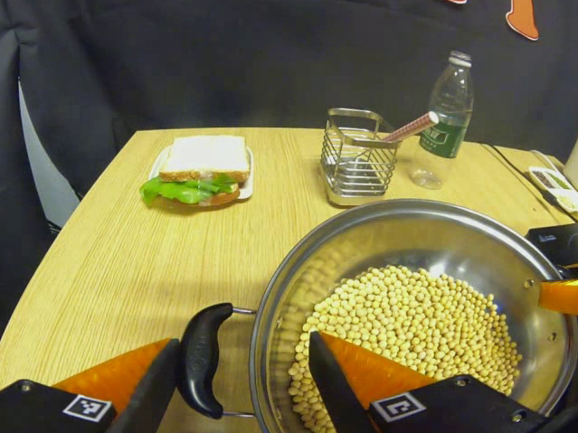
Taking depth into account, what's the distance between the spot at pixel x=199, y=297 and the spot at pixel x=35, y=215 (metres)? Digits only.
0.595
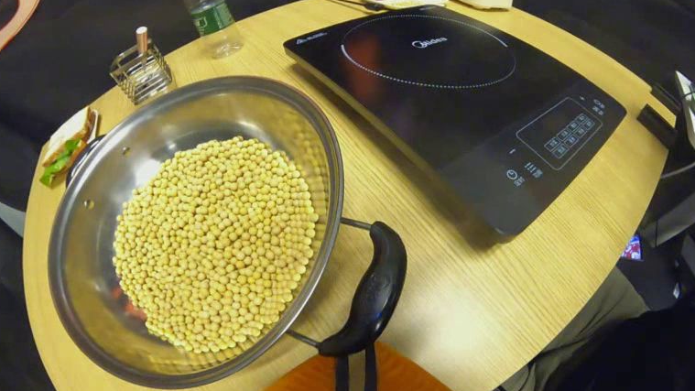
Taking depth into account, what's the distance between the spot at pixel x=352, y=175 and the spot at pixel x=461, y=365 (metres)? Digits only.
0.187
